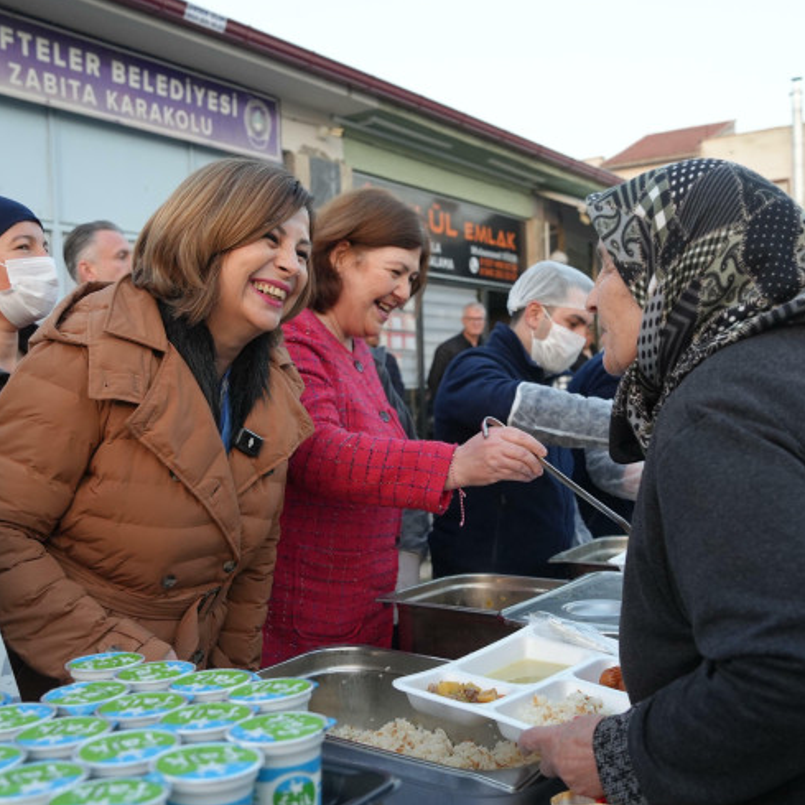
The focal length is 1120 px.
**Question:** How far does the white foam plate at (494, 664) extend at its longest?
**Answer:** 0.27 meters

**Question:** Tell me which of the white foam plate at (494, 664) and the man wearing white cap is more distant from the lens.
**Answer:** the man wearing white cap

